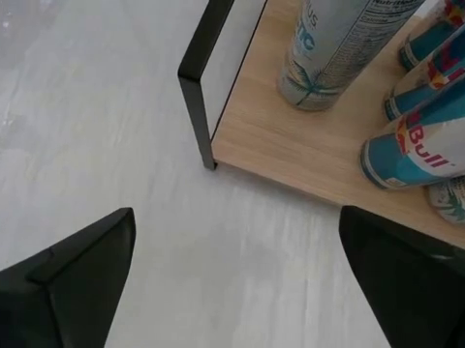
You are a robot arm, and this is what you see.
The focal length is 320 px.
sideways alignment to the silver can seen at (347, 28) ... 6.3cm to the right
end effector to the silver can seen at (347, 28) axial ... 8.7cm
the silver can seen at (347, 28) offset above or below gripper aim (wrist camera) ... 7.0cm up
